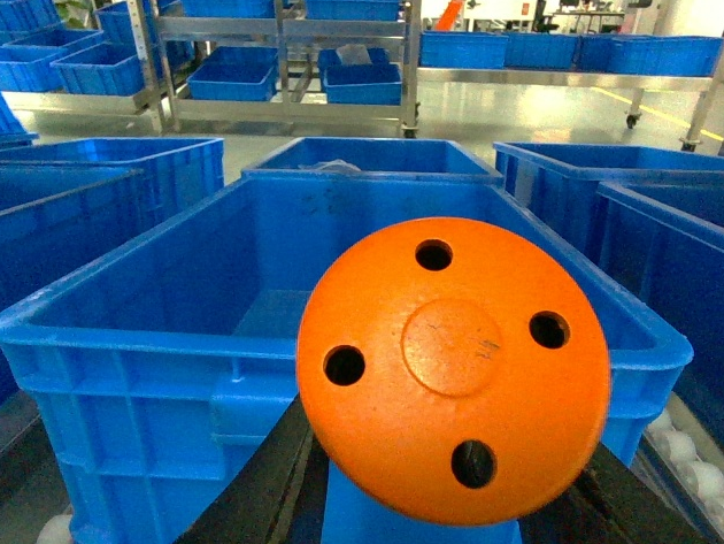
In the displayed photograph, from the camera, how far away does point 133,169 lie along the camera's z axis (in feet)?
2.021

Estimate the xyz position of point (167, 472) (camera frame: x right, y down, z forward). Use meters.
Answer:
(-0.094, 0.097, 0.222)

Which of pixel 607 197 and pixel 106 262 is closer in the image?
pixel 106 262

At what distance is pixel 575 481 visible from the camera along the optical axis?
6.5 centimetres

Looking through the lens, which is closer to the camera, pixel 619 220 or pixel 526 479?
pixel 526 479

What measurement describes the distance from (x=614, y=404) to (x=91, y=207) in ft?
1.740

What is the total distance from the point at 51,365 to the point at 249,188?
39.7cm

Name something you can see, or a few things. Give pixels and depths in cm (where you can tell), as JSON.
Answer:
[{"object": "background shelves", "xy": [279, 40]}, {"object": "orange cap", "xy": [452, 369], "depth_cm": 6.1}]

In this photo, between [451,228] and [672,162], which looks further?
[672,162]

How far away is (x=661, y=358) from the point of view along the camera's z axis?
0.627ft

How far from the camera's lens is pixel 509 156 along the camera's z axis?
90.6 centimetres

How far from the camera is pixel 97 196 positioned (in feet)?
1.723

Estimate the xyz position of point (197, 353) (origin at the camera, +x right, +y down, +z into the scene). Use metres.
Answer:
(-0.068, 0.034, 0.190)

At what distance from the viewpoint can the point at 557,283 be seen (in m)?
0.066

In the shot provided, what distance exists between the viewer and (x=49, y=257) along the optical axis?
1.476 ft

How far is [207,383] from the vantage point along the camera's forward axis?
201 mm

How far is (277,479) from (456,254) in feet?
0.136
